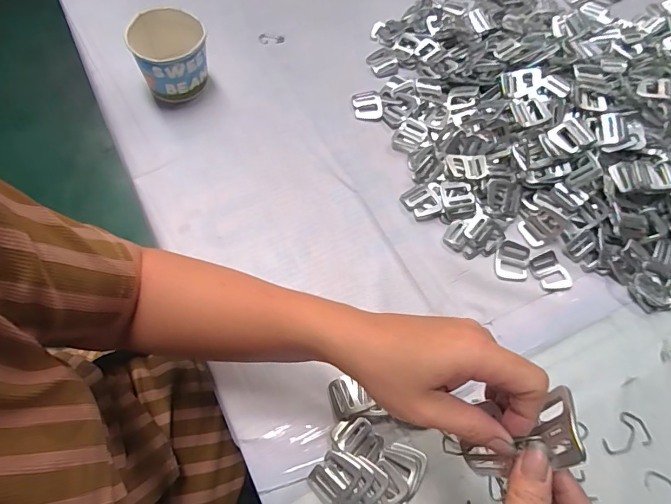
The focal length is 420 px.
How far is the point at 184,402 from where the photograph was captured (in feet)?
1.545

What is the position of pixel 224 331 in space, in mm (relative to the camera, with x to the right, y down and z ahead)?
(-80, 56, 295)

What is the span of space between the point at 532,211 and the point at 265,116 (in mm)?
345

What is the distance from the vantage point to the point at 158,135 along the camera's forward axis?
521mm

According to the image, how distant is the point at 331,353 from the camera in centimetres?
26.8

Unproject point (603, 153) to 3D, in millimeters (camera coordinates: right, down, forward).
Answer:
(299, -111, 498)

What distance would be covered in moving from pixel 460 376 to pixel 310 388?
0.202 m

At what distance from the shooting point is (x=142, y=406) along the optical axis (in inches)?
16.80

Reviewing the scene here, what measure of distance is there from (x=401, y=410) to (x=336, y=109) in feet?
1.375

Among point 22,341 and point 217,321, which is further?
point 217,321

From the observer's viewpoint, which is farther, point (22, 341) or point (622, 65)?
point (622, 65)

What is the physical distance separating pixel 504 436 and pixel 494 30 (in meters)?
0.556

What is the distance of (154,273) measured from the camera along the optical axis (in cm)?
31.5

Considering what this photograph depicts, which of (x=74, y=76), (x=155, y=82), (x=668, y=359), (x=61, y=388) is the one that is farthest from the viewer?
(x=74, y=76)

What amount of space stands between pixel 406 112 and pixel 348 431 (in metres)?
0.391

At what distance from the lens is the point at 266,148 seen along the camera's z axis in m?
0.520

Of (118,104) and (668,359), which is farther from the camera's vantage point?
(118,104)

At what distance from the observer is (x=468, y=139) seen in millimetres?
526

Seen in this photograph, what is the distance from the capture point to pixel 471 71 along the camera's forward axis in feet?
1.840

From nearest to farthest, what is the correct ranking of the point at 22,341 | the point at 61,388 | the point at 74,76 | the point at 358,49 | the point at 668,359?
the point at 22,341
the point at 61,388
the point at 668,359
the point at 358,49
the point at 74,76

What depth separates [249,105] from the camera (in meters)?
0.547

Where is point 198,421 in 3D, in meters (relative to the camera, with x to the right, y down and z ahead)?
(-0.161, 0.197, 0.480)
